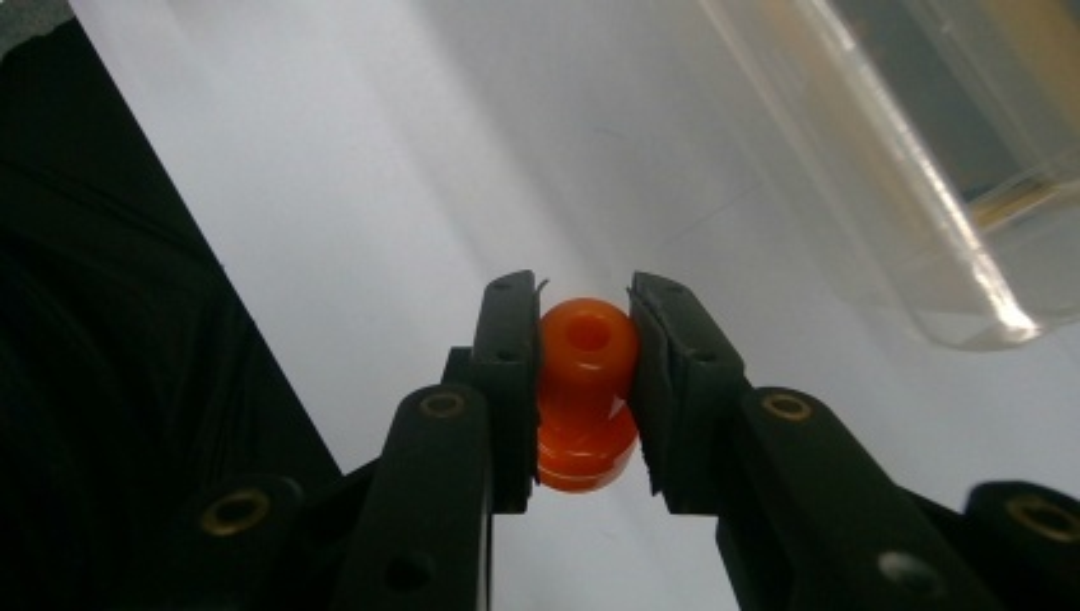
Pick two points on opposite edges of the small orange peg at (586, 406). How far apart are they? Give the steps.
Physical span ~ 3.6 cm
Edge pixels: (584, 490), (590, 299)
Apparent span = sqrt((590 - 584)**2 + (490 - 299)**2) = 191 px
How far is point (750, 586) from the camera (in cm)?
6.5
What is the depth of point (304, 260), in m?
0.308
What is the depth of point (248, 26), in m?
0.312
